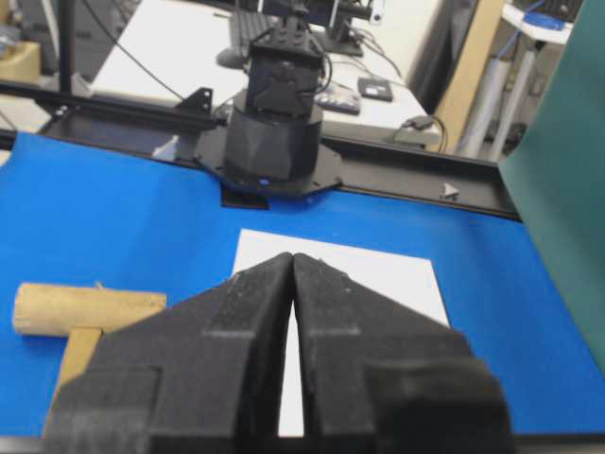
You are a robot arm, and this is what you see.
Q: what is the distance from camera to point (296, 126) minus the distance to point (73, 320)
(in cm)
A: I'd say 21.3 cm.
Q: Which is closer: point (367, 228), point (17, 425)?
A: Point (17, 425), by the look of it.
